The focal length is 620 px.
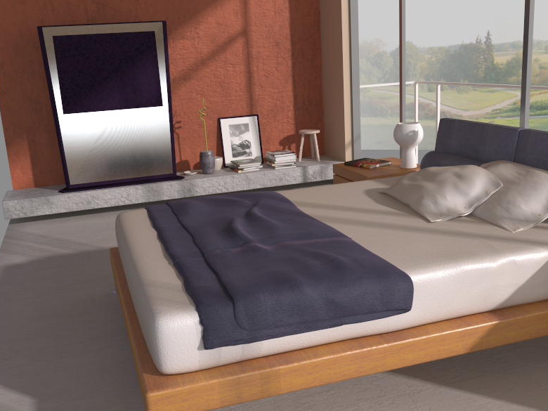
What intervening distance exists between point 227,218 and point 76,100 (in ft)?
10.6

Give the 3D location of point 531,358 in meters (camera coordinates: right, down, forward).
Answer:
(1.23, 0.73, 2.97)

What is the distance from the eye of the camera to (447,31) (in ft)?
72.4

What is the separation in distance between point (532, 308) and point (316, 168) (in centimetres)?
416

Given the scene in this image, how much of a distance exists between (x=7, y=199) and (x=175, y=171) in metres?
1.65

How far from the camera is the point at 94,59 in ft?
19.7

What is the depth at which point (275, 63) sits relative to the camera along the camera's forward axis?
701 centimetres

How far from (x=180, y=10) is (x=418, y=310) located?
493cm

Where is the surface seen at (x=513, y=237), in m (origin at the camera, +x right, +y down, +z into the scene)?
(1.13, 0.15, 2.95)

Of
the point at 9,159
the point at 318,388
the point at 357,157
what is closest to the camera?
the point at 318,388

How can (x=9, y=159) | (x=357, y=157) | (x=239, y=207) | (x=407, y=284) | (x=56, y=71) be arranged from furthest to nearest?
(x=357, y=157), (x=9, y=159), (x=56, y=71), (x=239, y=207), (x=407, y=284)

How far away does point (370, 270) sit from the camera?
2584 mm

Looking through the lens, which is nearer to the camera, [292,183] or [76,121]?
[76,121]

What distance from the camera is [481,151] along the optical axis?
403 centimetres

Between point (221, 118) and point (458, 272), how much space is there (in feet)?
15.3

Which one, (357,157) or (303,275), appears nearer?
(303,275)

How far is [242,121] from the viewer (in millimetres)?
7007

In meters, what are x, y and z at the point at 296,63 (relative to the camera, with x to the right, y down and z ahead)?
(0.26, -1.61, 7.09)

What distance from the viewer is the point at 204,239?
308cm

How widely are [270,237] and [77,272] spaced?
209 cm

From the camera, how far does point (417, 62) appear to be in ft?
74.4

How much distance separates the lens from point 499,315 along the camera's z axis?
2742 mm

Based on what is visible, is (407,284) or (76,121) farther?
(76,121)
